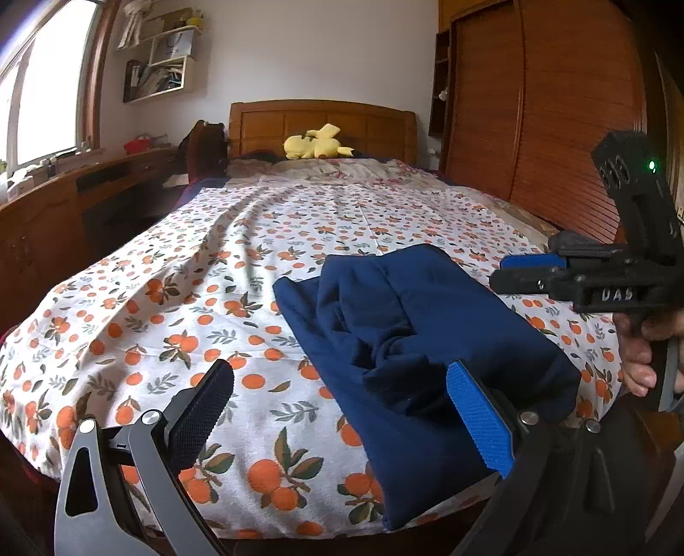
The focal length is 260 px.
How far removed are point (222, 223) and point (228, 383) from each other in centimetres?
57.1

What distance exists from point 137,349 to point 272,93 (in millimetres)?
2072

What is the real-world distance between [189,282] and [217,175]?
1.152m

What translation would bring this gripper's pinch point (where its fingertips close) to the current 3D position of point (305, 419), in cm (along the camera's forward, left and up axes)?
(5.6, 2.7, -6.8)

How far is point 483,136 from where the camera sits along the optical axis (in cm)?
121.6

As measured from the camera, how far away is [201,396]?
3.08 inches

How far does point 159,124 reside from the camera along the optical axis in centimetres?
144.7

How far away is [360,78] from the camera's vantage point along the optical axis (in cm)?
160.1

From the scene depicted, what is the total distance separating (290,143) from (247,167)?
0.367m

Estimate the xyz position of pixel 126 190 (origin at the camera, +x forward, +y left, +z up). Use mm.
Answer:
(1007, 1165, 527)

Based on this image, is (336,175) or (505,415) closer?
(505,415)

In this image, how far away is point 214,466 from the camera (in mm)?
142

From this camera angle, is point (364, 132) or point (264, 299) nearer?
point (264, 299)

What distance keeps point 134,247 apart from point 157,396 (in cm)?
50.0

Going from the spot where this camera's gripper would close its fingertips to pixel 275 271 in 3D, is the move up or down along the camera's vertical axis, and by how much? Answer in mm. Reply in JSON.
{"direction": "up", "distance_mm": 62}

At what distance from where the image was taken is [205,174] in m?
1.179

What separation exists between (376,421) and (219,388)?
0.394 feet

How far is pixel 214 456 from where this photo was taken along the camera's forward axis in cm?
14.7

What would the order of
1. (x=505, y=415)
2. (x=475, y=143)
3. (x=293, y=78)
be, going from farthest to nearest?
(x=293, y=78), (x=475, y=143), (x=505, y=415)

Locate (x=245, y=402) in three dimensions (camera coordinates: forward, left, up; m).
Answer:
(0.193, 0.079, -0.095)

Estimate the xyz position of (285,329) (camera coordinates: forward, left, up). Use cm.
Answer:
(30.5, 6.5, -4.9)

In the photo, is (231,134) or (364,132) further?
(364,132)

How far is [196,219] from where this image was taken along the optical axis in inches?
26.49

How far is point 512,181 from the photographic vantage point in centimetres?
106.3

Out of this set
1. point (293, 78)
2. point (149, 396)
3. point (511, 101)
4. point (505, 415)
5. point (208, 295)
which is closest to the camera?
point (505, 415)

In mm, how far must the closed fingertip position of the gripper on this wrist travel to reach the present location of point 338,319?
149

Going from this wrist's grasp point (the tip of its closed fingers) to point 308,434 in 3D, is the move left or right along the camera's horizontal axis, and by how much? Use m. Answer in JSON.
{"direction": "left", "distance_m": 0.024}
